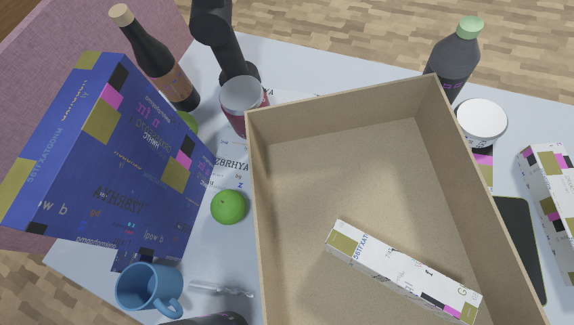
the bottle near <156, 61> depth estimate:
502 millimeters.
the mug near <143, 286> depth estimate:
480 millimeters.
the box near <109, 165> depth estimate:
324 millimeters.
the jar near <241, 100> depth estimate:
496 millimeters.
the point at <510, 147> depth estimate:
501 millimeters.
the point at <340, 23> depth estimate:
1523 millimeters.
measured depth of the point at <153, 169>:
397 millimeters.
